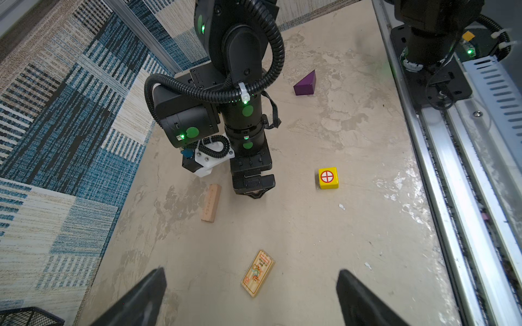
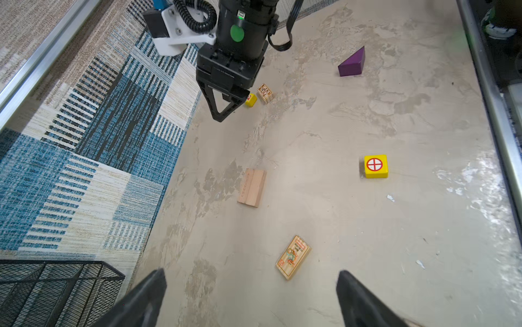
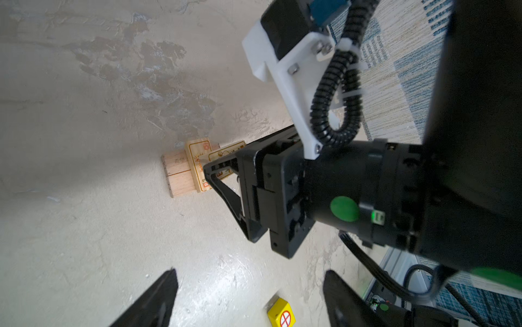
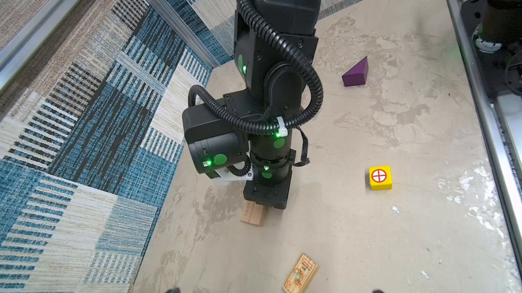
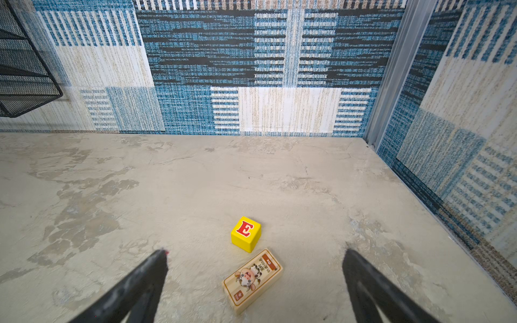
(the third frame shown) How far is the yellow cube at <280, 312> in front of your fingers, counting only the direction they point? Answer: The remaining forward travel before the fingers are even with the yellow cube at <280, 312> is 7.6 cm.
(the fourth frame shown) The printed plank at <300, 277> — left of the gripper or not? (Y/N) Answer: N
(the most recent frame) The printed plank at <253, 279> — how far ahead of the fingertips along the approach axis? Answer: The along-axis distance from the fingertips to the printed plank at <253, 279> works out to 5.2 cm.
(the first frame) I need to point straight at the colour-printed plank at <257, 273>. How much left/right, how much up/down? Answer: The planar move that aligns the end effector with the colour-printed plank at <257, 273> is 1.4 cm right and 20.5 cm down.
